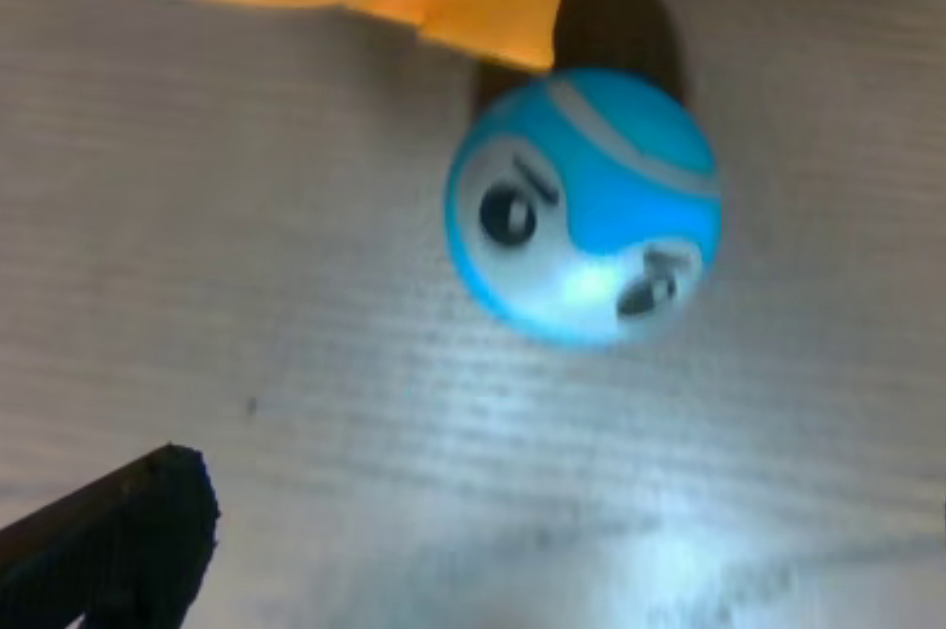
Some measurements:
Can you estimate how wide the blue face ball at (584, 202) actually is?
(A) 53 mm (B) 114 mm
A
What depth does the camera see the blue face ball at (584, 202) at?
(A) 141 mm (B) 83 mm (C) 240 mm
A
